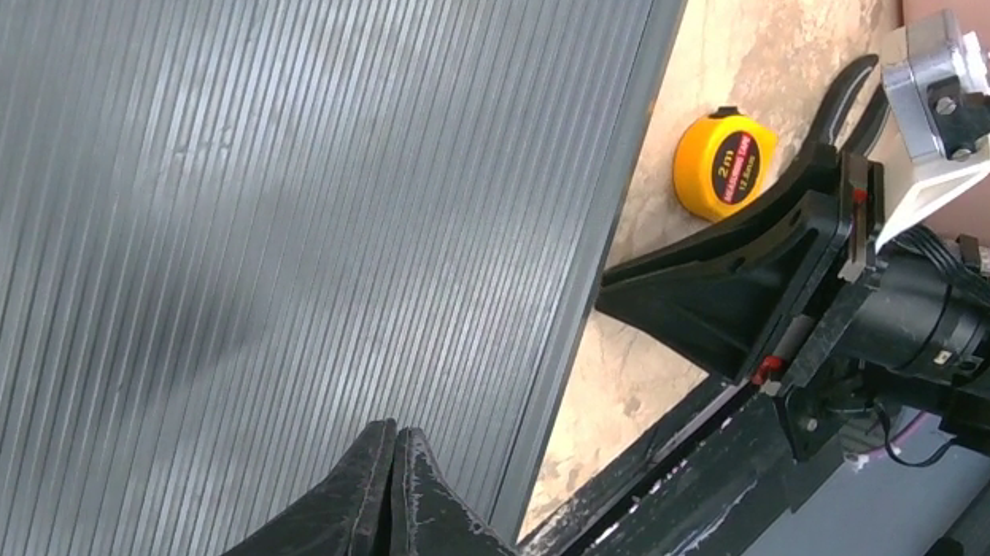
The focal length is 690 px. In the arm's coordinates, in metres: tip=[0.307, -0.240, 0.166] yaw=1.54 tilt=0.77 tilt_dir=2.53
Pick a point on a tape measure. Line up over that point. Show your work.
Tape measure: pixel (723, 153)
Spot straight below the gripper: (313, 371)
Offset right in the picture ≈ 0.259 m
Offset up in the picture ≈ 0.068 m
Picture right, in the arm's axes = (cos(yaw), sin(yaw)) = (cos(1.54), sin(1.54)) = (0.031, 1.000)
Picture up, in the arm's axes = (-sin(yaw), cos(yaw)) = (-1.000, 0.031)
Move = offset right * picture right + offset up * picture up = 0.259 * (0.031, 1.000) + 0.068 * (-1.000, 0.031) = (-0.060, 0.261) m
Goal = tip + move = (0.307, -0.240) + (-0.060, 0.261) = (0.247, 0.021) m
Length of the move = sqrt((-0.060)^2 + 0.261^2) = 0.268 m
Lined up to begin with (within 0.02 m)? 0.268 >= 0.02, so no
